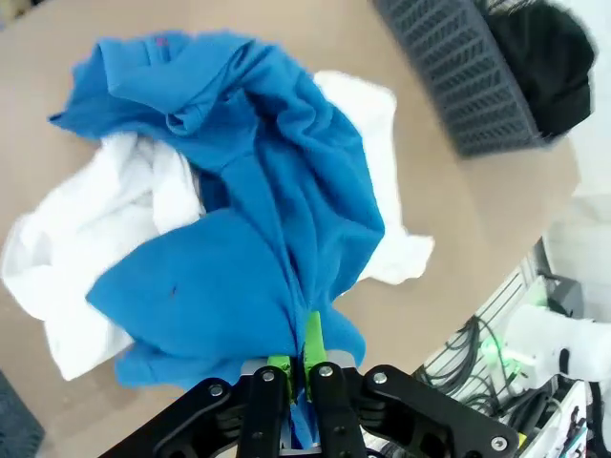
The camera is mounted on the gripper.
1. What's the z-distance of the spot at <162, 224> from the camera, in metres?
That's 0.234 metres.
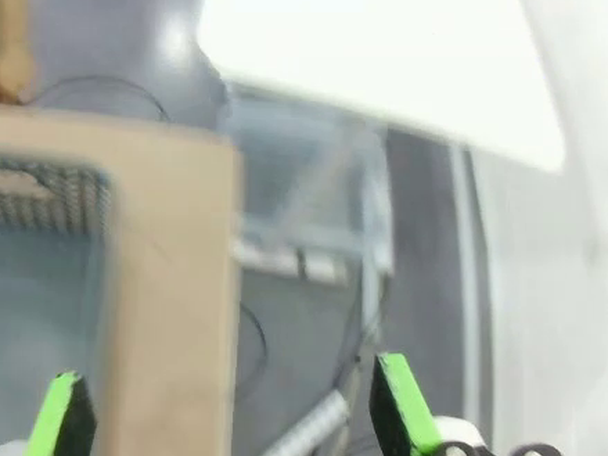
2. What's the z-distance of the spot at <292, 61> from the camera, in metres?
That's 0.639 metres.
